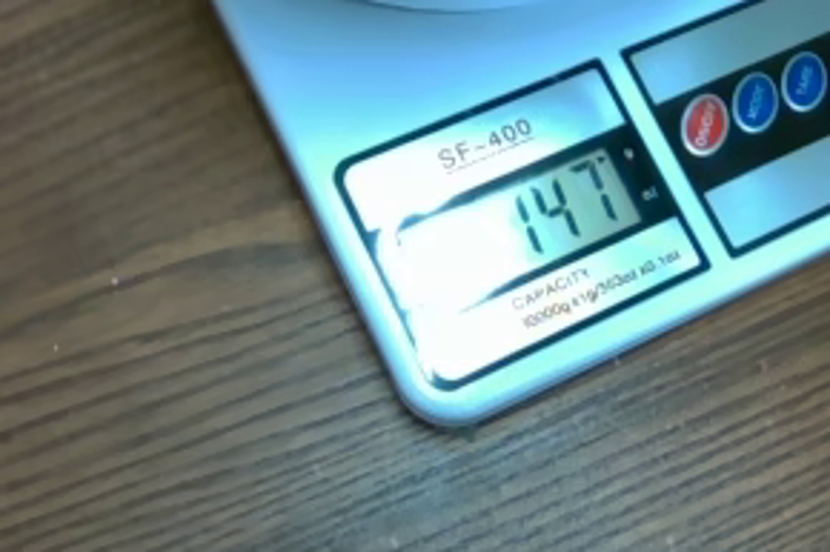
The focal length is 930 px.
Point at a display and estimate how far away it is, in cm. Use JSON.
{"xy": [485, 241], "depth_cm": 20.4}
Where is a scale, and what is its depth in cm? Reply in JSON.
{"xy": [599, 124], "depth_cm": 21.3}
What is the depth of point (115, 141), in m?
0.22
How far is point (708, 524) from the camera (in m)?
0.21
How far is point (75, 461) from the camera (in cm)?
19.8
